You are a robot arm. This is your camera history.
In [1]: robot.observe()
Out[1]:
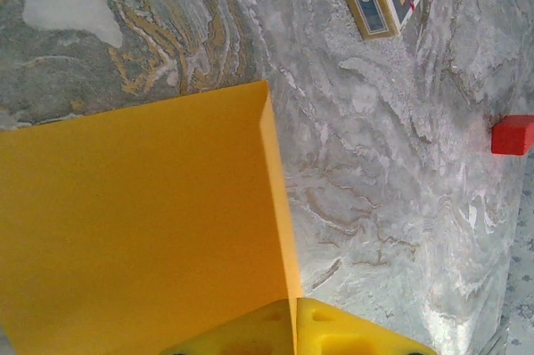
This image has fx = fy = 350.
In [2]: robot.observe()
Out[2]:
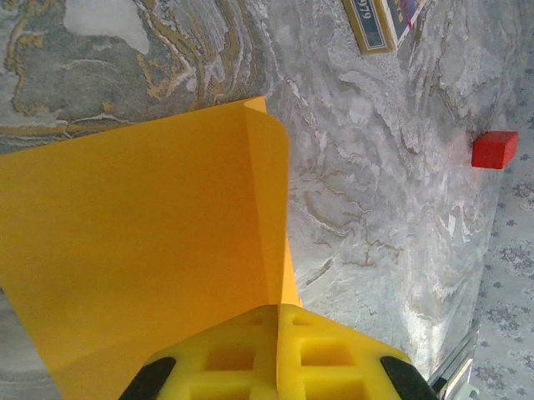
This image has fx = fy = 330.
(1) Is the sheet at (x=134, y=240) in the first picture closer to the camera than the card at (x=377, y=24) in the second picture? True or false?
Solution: true
